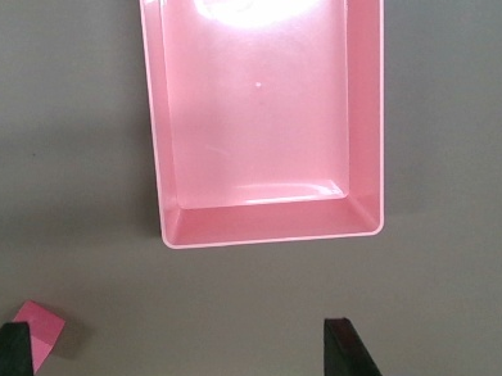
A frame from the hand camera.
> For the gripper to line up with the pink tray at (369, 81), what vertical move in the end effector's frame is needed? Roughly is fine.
up by 9 cm
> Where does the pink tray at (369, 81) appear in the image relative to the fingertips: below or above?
above
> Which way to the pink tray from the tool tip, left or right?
right
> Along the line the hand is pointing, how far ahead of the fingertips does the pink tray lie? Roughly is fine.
38 cm
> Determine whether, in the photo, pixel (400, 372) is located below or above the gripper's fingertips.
below
